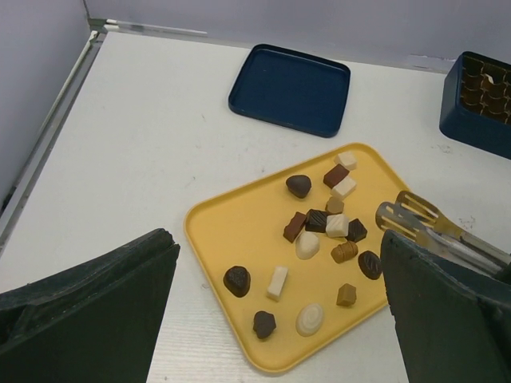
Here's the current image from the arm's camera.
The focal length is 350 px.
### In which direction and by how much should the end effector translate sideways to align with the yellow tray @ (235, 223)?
I need to move sideways to line up with the yellow tray @ (235, 223), and the move is 6.2 centimetres to the left.

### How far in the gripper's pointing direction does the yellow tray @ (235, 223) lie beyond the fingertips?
Moving straight along its axis, the tool tip reaches the level of the yellow tray @ (235, 223) after 16.9 centimetres.

